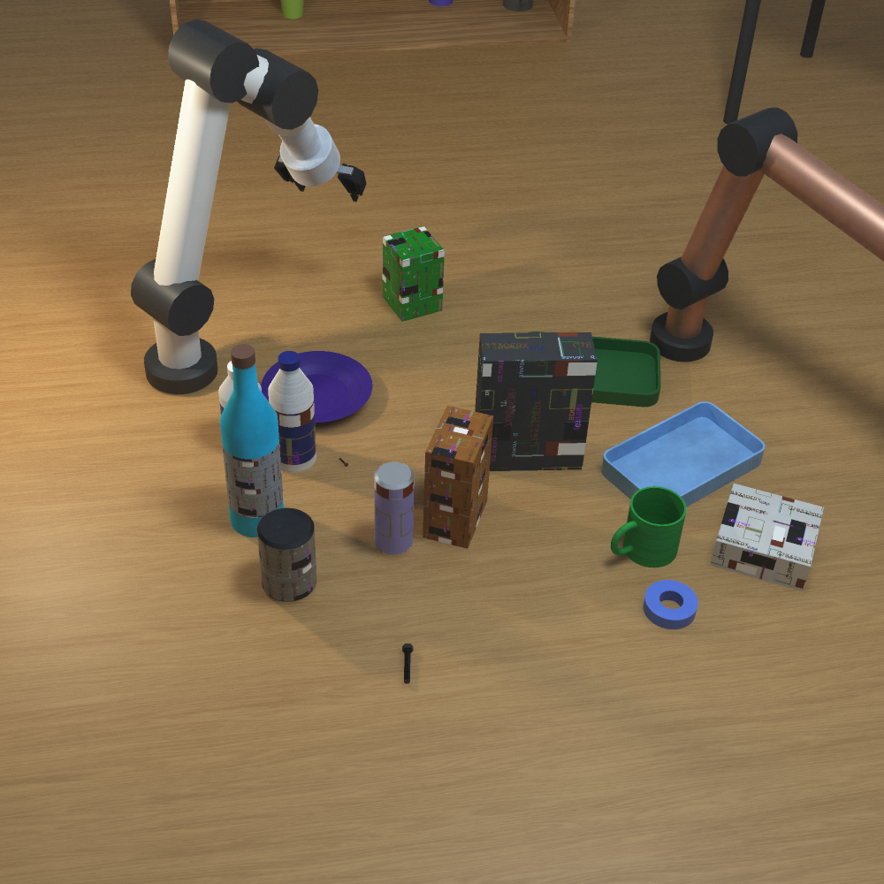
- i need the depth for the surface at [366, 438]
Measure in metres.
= 2.03
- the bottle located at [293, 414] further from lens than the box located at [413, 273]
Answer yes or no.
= no
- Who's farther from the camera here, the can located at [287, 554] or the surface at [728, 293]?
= surface at [728, 293]
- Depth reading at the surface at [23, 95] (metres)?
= 2.77
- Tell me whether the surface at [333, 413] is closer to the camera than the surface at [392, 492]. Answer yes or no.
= no
